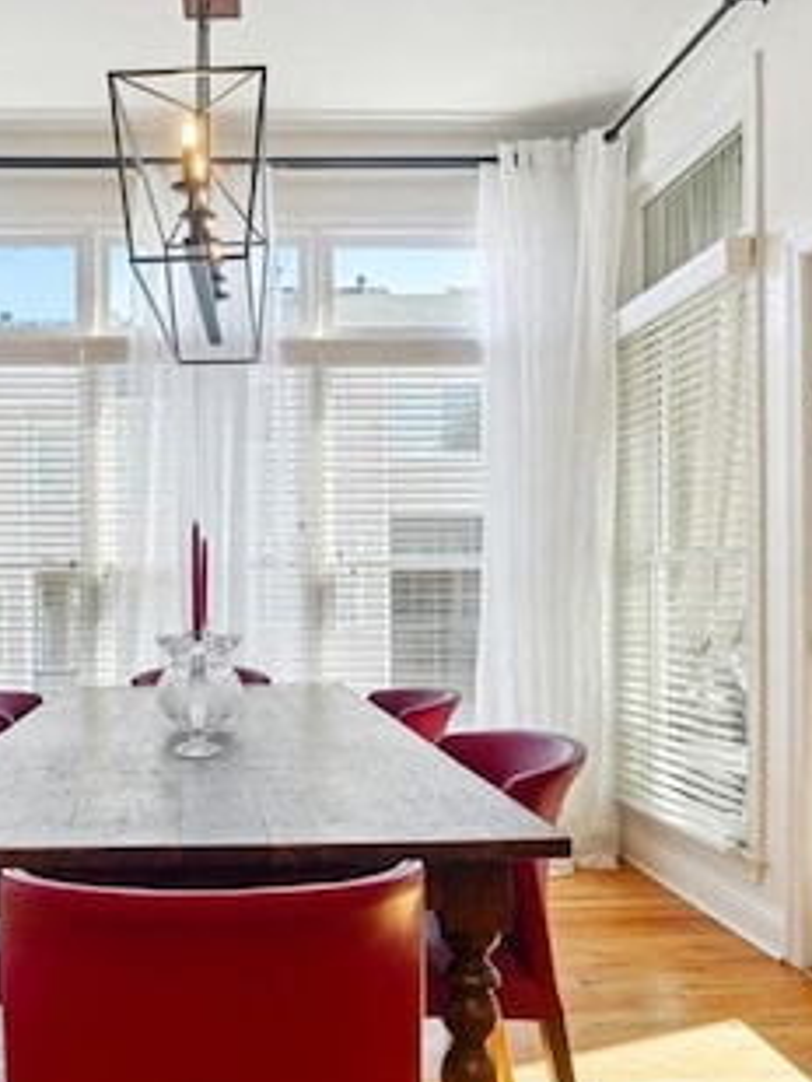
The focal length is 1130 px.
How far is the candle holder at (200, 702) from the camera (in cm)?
237.1
